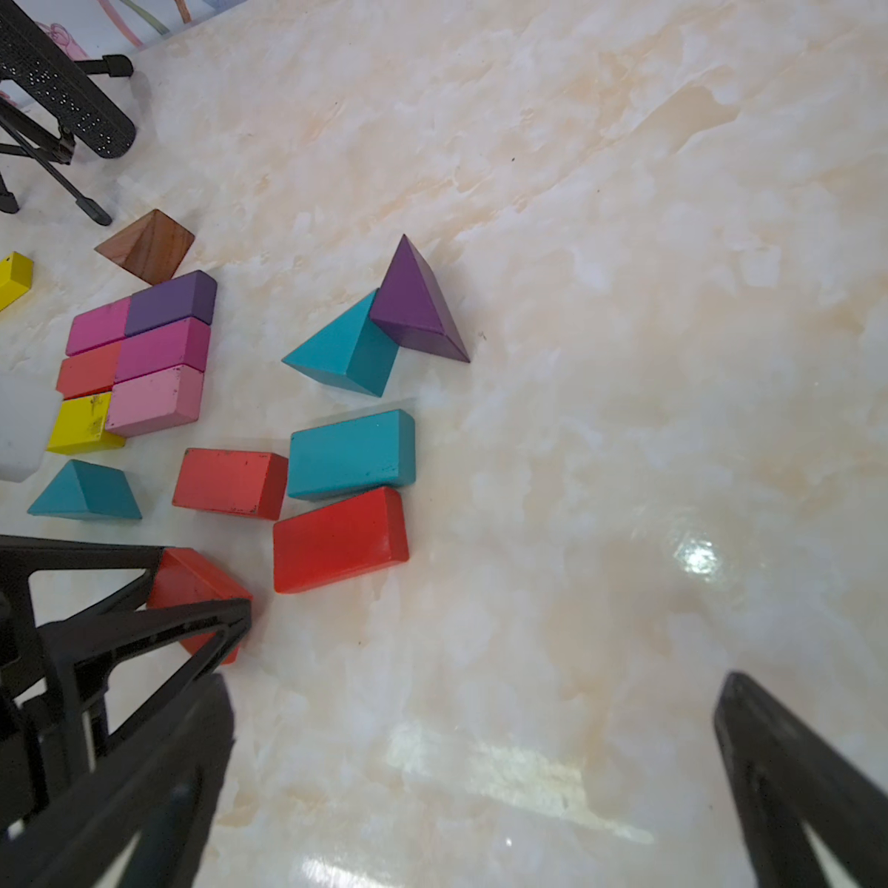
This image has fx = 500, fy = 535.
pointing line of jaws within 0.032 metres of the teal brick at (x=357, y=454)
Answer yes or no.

No

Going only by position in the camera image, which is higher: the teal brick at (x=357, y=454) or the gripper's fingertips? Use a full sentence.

The teal brick at (x=357, y=454) is higher in the camera image.

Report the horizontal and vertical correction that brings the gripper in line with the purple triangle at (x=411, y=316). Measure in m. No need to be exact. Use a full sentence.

The move is 0.03 metres to the left and 0.03 metres up.

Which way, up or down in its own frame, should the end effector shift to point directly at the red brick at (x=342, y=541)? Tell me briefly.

You'd move down.

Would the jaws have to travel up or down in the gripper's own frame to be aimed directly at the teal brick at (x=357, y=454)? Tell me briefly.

Move the gripper down.

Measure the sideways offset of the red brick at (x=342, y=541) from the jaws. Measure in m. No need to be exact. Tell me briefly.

It's 0.06 metres to the left.

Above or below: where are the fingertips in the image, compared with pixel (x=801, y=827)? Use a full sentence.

The fingertips appear above pixel (x=801, y=827) in the image.

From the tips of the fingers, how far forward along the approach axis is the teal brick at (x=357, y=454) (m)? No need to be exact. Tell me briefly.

Estimated 0.13 metres.

